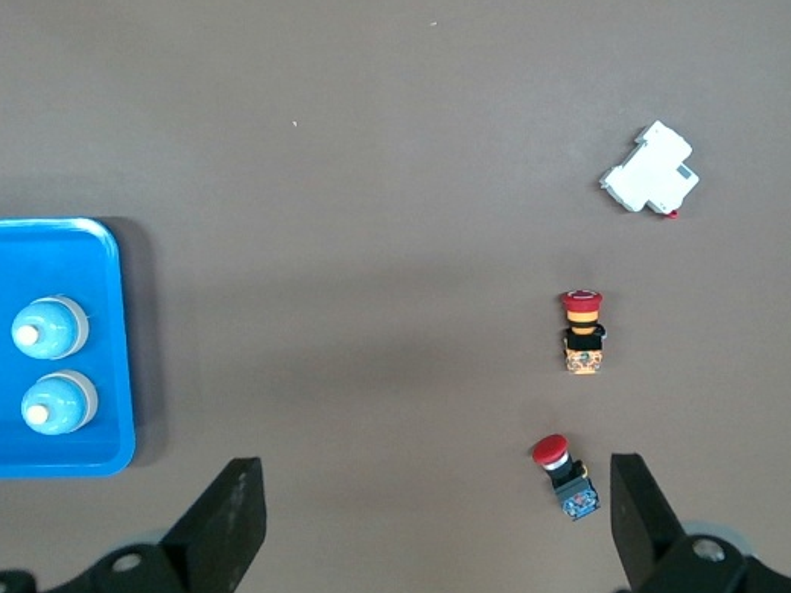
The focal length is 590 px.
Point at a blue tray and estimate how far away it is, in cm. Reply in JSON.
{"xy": [38, 257], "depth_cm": 60.1}
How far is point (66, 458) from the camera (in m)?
0.60
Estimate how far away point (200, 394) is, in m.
0.61
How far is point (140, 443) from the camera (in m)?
0.62
